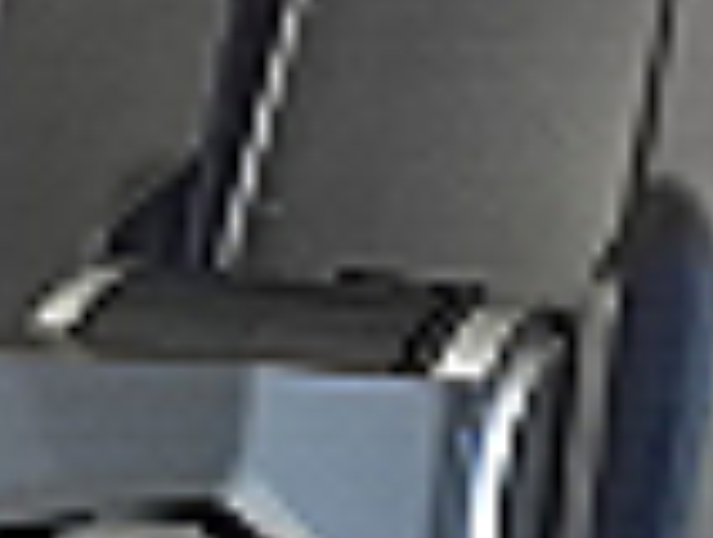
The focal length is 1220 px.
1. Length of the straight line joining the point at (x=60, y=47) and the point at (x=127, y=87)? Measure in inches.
1.8 in.
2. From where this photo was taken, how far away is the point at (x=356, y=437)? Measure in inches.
12.4 in.
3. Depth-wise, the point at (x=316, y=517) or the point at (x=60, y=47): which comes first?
The point at (x=316, y=517).
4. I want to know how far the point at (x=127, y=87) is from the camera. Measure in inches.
21.7 in.
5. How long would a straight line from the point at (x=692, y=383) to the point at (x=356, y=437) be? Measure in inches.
5.2 in.
